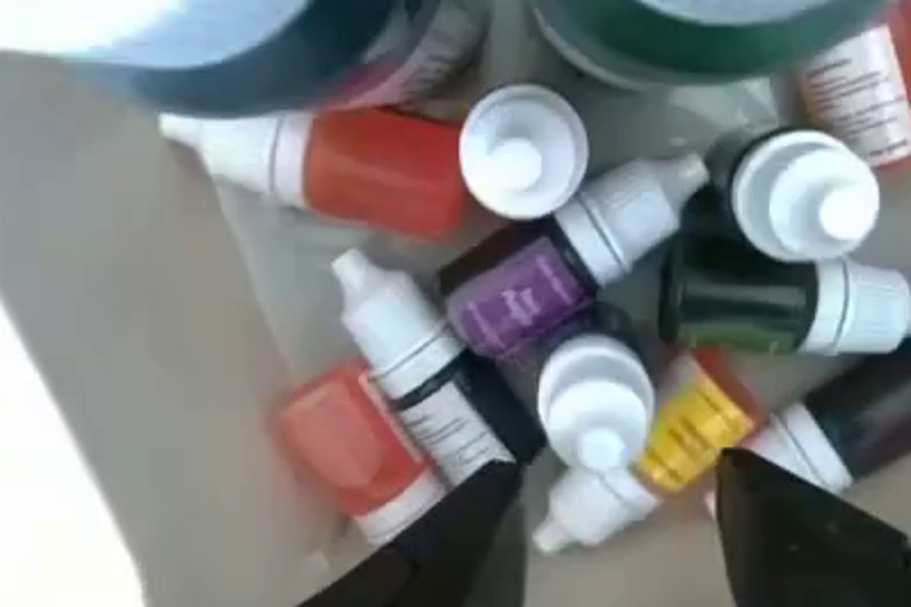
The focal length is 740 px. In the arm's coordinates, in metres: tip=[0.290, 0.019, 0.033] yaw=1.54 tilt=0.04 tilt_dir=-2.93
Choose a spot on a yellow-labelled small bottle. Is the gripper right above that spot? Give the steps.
Yellow-labelled small bottle: at (686, 432)
Spot straight below the gripper: (626, 476)
Offset right in the picture ~ 0.011 m
Offset up in the picture ~ -0.001 m
Picture right, in the arm's axes = (cos(yaw), sin(yaw)) = (cos(1.54), sin(1.54)) = (0.031, 1.000)
Picture up, in the arm's axes = (-sin(yaw), cos(yaw)) = (-1.000, 0.031)
Move = offset right * picture right + offset up * picture up = 0.011 * (0.031, 1.000) + (-0.001) * (-1.000, 0.031) = (0.001, 0.011) m
Goal = tip + move = (0.290, 0.019) + (0.001, 0.011) = (0.291, 0.030) m
Length of the move = sqrt(0.001**2 + 0.011**2) = 0.011 m
Lined up (within 0.02 m)? 0.011 < 0.02, so yes
